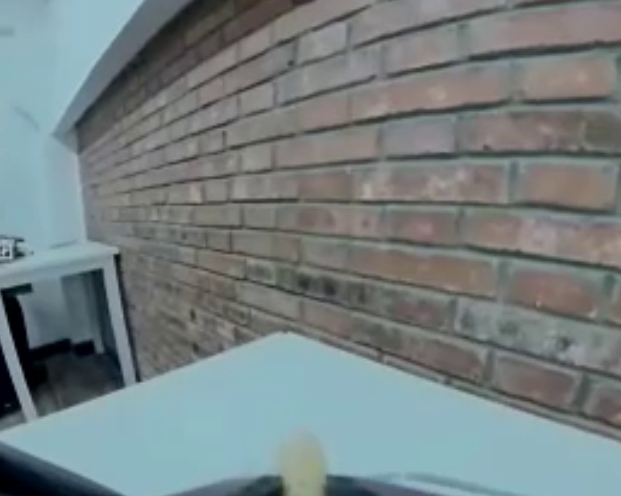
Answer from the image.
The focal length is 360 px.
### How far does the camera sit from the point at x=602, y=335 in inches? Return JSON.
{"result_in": 12.8}

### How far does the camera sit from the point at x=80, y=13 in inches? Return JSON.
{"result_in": 46.4}

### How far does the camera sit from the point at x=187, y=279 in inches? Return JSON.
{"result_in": 40.0}

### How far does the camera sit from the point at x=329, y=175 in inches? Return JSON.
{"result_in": 23.2}

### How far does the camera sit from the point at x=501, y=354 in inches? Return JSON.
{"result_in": 16.3}

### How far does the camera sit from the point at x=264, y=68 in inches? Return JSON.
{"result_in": 26.6}

